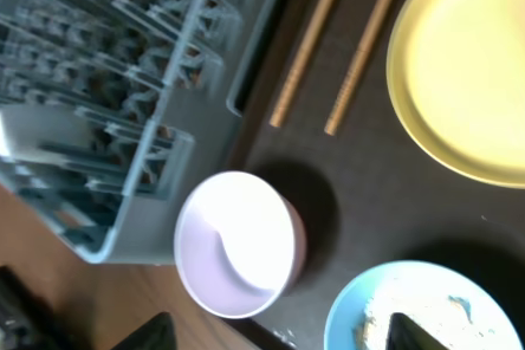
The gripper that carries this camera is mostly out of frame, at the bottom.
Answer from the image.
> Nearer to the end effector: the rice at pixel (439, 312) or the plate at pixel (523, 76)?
the rice
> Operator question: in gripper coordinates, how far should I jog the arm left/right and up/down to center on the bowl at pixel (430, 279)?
right: 10.6 centimetres, then down: 8.7 centimetres
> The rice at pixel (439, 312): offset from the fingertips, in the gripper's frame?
right: 11.5 centimetres, then down: 11.2 centimetres, then forward: 14.5 centimetres
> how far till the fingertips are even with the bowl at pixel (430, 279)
15.0 centimetres
